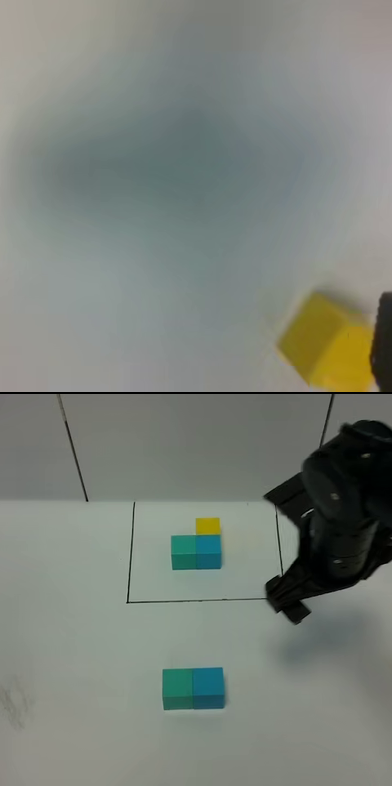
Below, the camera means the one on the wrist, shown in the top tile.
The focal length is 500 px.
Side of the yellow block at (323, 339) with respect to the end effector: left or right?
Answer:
right
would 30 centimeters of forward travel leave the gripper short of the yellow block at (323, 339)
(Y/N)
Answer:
N
